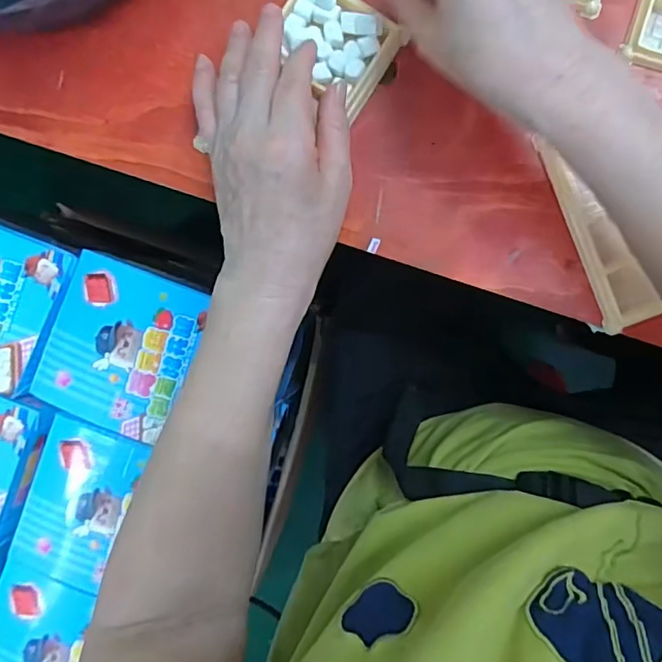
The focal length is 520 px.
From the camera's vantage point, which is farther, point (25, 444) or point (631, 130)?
point (25, 444)

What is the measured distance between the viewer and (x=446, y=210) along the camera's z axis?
13.04 inches

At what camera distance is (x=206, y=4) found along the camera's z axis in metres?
0.330

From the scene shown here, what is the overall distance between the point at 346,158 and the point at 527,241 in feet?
0.425

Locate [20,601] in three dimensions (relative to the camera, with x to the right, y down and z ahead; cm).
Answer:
(-28.5, 24.8, 57.5)

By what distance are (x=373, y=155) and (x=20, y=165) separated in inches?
33.56

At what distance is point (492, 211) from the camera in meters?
0.326

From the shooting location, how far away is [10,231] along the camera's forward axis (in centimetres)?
52.6

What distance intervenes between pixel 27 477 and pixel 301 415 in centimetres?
29.2

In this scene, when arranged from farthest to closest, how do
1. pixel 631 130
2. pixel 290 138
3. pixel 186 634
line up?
pixel 186 634, pixel 290 138, pixel 631 130

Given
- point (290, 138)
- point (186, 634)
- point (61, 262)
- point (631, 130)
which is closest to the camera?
point (631, 130)

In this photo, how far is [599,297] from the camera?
32.1 cm

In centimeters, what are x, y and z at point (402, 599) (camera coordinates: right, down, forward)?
(3.9, 13.3, 28.2)

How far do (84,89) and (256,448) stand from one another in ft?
0.851

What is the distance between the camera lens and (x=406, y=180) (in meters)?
0.333

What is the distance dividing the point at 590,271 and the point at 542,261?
3.1cm

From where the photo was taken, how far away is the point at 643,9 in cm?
28.7

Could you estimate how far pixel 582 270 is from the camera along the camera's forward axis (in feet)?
1.063

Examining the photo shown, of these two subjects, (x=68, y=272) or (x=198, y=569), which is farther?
(x=68, y=272)

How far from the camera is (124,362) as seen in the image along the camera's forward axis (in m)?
0.516

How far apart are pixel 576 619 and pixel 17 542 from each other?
0.526 m

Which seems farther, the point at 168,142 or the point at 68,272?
the point at 68,272

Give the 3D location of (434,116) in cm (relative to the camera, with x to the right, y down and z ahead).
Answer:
(7.0, -14.3, 32.5)
